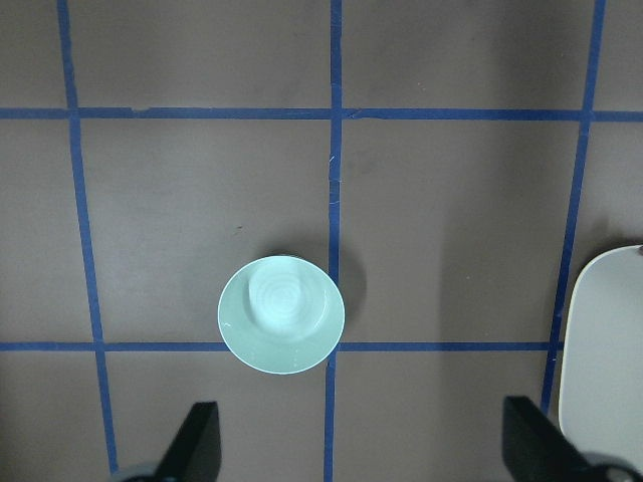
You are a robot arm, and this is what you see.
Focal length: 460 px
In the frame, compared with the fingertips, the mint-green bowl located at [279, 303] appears higher.
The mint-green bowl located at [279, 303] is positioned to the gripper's left.
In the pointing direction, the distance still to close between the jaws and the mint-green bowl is 31.6 centimeters.
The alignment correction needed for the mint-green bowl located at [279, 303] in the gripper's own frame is 5.8 centimeters to the left and 3.6 centimeters down.
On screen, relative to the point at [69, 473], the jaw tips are higher.
